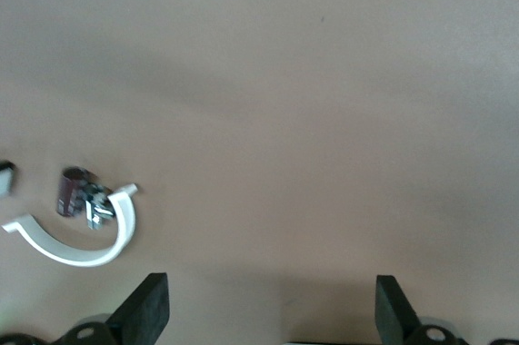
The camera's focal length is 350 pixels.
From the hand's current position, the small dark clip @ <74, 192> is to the left.
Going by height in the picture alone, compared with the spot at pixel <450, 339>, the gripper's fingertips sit higher.
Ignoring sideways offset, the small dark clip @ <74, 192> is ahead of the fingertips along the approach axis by 27.4 cm.
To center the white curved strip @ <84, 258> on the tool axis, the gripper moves 28.4 cm left and 10.3 cm down.
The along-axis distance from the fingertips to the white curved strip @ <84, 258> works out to 31.8 cm.
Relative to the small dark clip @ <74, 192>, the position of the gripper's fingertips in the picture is lower.
